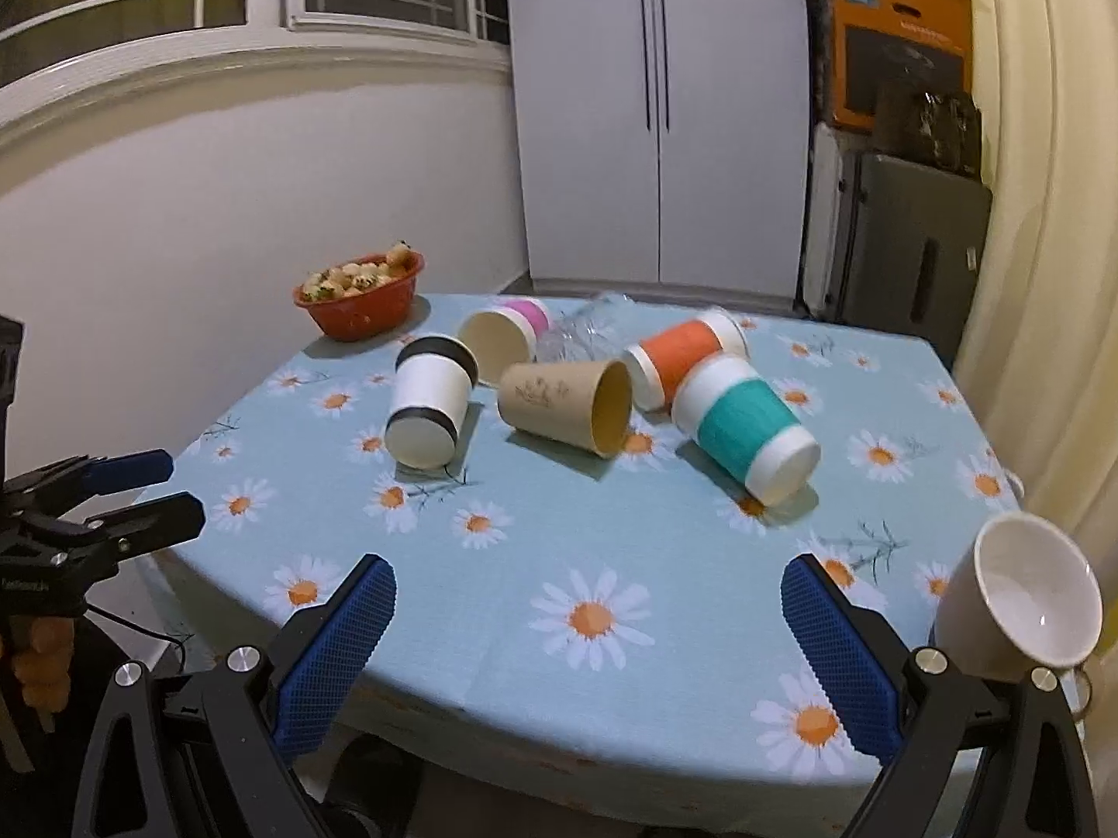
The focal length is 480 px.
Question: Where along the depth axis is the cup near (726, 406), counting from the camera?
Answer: 299mm

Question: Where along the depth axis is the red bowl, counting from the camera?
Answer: 518mm

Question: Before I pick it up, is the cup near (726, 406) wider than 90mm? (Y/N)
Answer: N

